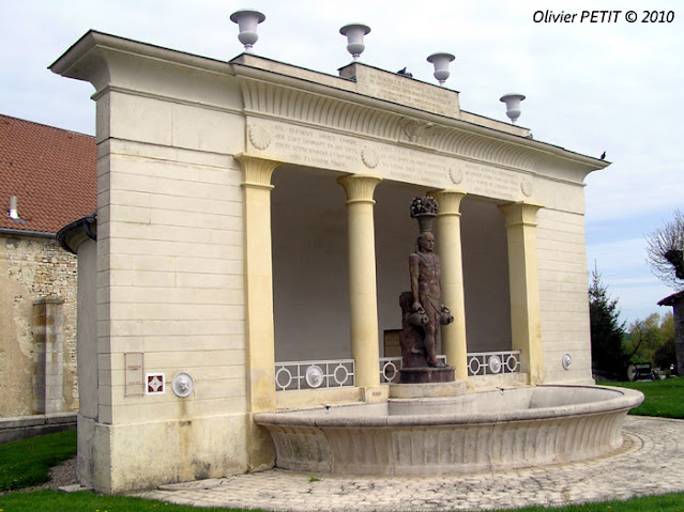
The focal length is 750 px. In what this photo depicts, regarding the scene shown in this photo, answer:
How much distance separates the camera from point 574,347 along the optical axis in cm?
1819

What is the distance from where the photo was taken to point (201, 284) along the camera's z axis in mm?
11272

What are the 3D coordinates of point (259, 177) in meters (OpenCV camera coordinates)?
(-1.33, -1.26, 12.05)

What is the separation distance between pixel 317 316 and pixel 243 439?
9.02 meters

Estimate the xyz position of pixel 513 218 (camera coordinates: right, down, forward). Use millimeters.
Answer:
(3965, -868, 17331)

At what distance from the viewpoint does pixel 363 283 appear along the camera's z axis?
13.4 m

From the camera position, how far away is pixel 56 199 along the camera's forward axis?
2417 cm

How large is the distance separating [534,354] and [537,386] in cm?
80

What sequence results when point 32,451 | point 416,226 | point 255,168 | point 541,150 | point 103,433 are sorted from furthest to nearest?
point 416,226 → point 541,150 → point 32,451 → point 255,168 → point 103,433

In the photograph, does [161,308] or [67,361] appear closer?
[161,308]

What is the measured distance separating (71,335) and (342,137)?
45.0 feet

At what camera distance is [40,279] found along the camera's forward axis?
22618 mm

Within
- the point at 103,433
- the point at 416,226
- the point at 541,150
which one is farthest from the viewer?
the point at 416,226

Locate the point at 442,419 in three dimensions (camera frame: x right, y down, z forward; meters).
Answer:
(1.30, 2.12, 9.69)

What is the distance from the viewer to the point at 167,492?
987 cm

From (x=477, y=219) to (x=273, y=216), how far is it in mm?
5561

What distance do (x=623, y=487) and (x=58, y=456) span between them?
993 centimetres

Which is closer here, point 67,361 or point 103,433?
point 103,433

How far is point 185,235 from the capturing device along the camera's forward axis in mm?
11170

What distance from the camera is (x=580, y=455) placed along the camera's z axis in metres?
10.8

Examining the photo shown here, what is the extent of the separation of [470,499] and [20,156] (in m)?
21.2

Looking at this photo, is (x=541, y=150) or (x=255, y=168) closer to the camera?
(x=255, y=168)

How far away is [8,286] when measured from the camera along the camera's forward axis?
72.0ft
